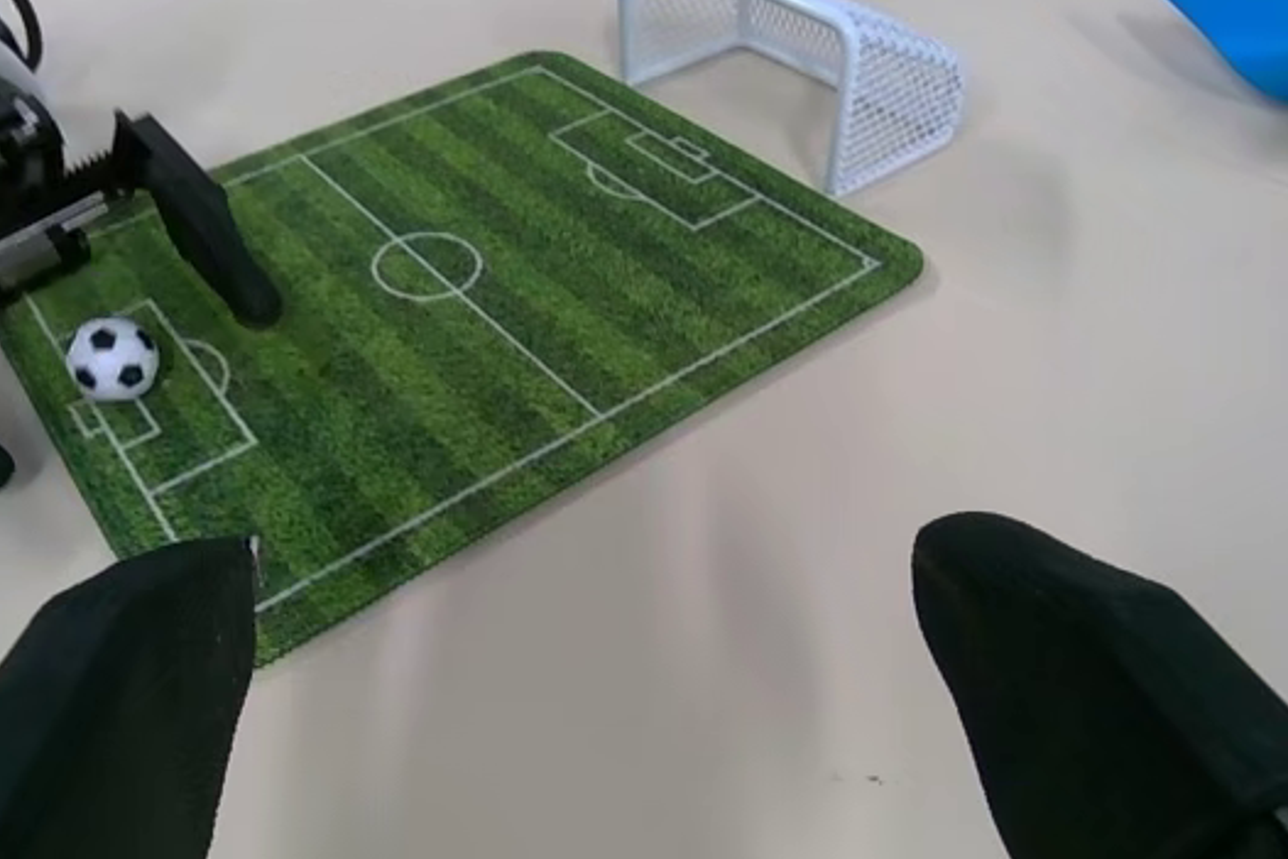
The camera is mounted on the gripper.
After rotating the image a quarter turn to the right, would the goal sit below or above the soccer ball?
(A) below (B) above

A

If I'm looking into the lens and want the goal moved next to the soccer ball, do I move it to my right or left?
(A) left (B) right

B

Would the goal need a longer hook than the soccer ball to pull it in to the camera?
(A) no (B) yes

B

A time-of-flight sensor at the camera times light round trips. Which gives the shorter round trip: the soccer ball or the goal?
(A) the goal (B) the soccer ball

B

